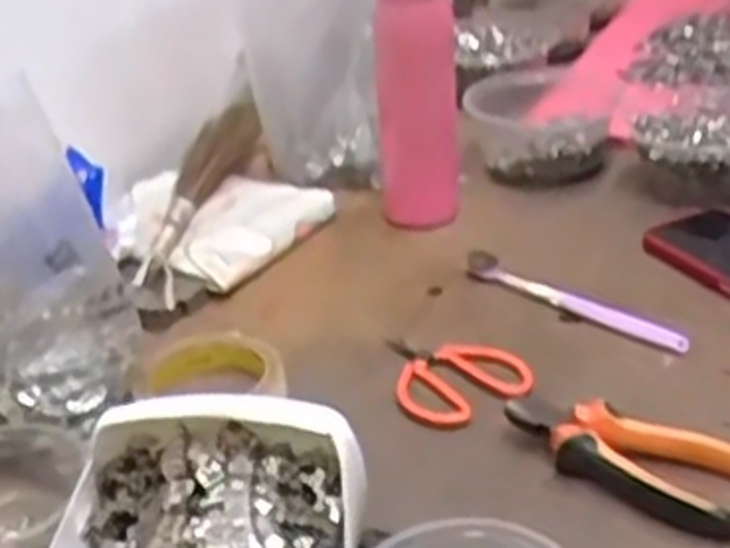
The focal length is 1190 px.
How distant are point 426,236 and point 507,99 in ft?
0.777

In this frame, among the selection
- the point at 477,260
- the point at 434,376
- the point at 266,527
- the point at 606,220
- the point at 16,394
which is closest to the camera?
the point at 266,527

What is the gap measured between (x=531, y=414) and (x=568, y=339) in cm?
14.6

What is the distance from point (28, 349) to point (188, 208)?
0.784 ft

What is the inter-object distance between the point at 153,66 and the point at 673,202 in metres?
0.464

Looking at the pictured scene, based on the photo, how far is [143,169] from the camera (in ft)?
3.365

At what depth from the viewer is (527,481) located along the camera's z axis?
0.688m

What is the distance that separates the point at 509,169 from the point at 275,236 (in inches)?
9.09

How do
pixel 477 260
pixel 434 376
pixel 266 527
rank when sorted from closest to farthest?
pixel 266 527
pixel 434 376
pixel 477 260

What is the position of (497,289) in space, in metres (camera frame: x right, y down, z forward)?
(0.098, 0.012, 0.880)

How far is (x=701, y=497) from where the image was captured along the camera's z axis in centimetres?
63.5

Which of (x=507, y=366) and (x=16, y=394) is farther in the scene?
(x=507, y=366)

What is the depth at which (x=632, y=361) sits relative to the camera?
81.1cm

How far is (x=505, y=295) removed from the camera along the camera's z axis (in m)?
0.874

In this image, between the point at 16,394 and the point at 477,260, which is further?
the point at 477,260

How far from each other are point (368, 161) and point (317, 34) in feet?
0.391

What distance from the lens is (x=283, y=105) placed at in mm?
1044

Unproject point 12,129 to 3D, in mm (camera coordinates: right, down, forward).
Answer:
(-205, -84, 686)

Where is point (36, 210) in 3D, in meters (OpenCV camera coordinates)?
(-0.196, -0.038, 0.703)

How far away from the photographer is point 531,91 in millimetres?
1113

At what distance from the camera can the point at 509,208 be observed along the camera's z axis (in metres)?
1.023

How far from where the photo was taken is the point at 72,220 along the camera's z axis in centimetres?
71.7

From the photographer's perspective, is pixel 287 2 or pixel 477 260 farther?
pixel 287 2
